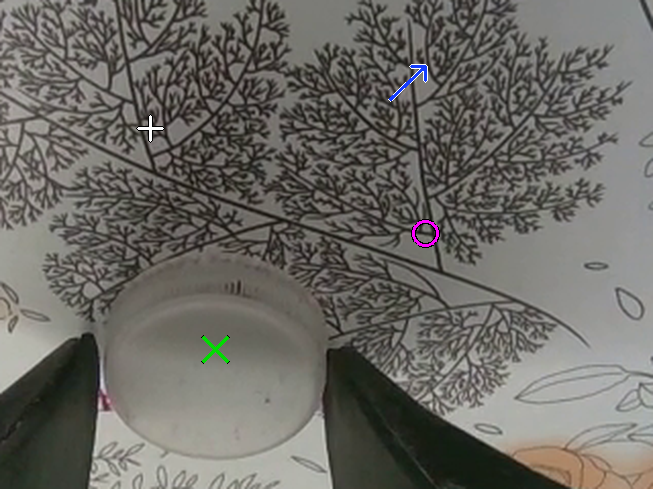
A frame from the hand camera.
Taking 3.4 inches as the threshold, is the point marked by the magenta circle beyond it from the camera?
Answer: yes
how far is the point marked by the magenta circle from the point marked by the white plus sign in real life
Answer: 1.9 inches
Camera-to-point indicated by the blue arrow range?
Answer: 4.8 inches
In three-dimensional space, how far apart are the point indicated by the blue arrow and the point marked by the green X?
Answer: 2.2 inches
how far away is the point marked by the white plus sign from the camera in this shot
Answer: 4.8 inches
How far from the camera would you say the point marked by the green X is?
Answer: 5.2 inches
